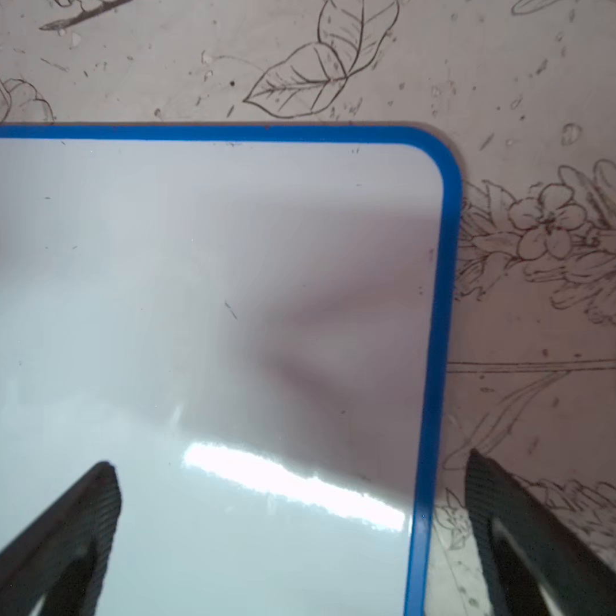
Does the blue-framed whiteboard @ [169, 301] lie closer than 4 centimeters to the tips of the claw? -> No
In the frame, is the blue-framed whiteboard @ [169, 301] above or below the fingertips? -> Above
